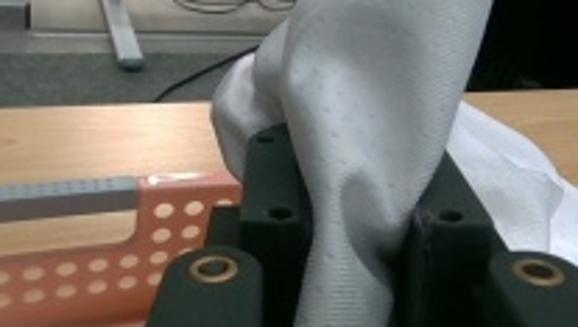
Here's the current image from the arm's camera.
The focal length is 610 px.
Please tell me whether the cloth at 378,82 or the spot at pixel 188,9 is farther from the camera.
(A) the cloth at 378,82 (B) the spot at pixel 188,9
B
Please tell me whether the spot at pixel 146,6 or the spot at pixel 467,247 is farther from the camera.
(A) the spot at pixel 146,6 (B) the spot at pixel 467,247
A
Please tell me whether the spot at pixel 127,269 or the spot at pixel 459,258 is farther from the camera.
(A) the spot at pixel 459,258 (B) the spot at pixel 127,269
B
